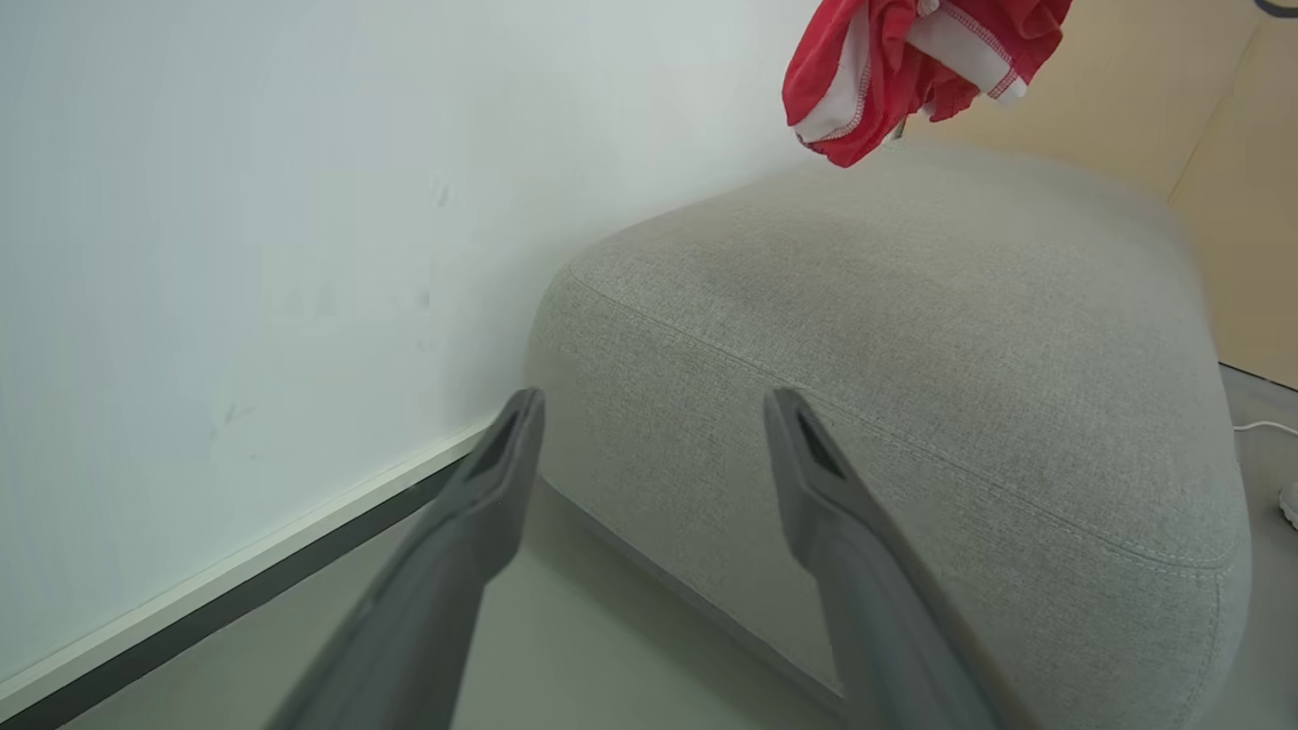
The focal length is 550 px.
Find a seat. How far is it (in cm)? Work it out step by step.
Position in the image: (946, 352)
Opposite edges: (536, 313), (1249, 520)
Span in pixels = sqrt((1249 - 536)^2 + (520 - 313)^2) = 742 px
Real span: about 51.4 cm
Distance = focal length * real span / span in pixels = 550 * 51.4 / 742 = 38.1 cm
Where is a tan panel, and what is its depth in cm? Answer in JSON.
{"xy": [1232, 181], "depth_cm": 108.6}
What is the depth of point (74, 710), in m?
0.406
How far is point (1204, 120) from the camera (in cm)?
107.6
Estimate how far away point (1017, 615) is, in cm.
31.3
